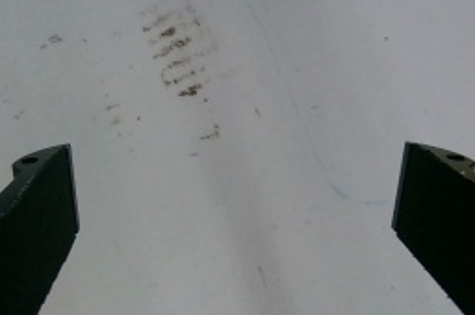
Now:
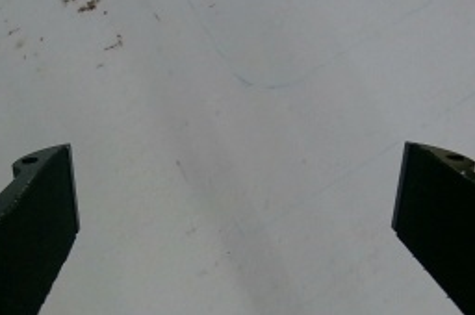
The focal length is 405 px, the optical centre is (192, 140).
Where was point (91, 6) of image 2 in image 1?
[192, 91]
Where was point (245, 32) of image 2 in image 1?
[346, 140]
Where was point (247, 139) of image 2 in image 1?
[334, 255]
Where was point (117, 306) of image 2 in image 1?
out of view
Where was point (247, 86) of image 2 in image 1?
[341, 197]
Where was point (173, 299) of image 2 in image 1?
out of view
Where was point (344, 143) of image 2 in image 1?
hidden
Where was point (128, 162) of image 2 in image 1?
[209, 259]
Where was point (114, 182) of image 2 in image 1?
[191, 278]
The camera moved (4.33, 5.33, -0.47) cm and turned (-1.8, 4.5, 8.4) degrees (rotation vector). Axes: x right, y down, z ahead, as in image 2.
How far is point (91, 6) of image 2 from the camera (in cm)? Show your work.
In image 1: (192, 91)
Lens distortion: small
With the camera's turn undone = (192, 91) rotated by (1.8, -4.5, -8.4) degrees = (152, 81)
Shift in y = 81 - 6 = 75 px
Pixels from centre = 81 - 140 = -59 px
Depth = (focal length * move down - pixels from centre * move ahead) / shift = (405 * 5.33 - (-59) * (-0.47)) / 75 = (2158.65 - 27.73) / 75 = 2130.92 / 75 = 28.4 cm
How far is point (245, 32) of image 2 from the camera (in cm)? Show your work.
In image 1: (346, 140)
Lens distortion: small
With the camera's turn undone = (346, 140) rotated by (1.8, -4.5, -8.4) degrees = (308, 108)
Shift in y = 108 - 32 = 76 px
Pixels from centre = 108 - 140 = -32 px
Depth = (focal length * move down - pixels from centre * move ahead) / shift = (405 * 5.33 - (-32) * (-0.47)) / 76 = (2158.65 - 15.04) / 76 = 2143.61 / 76 = 28.2 cm
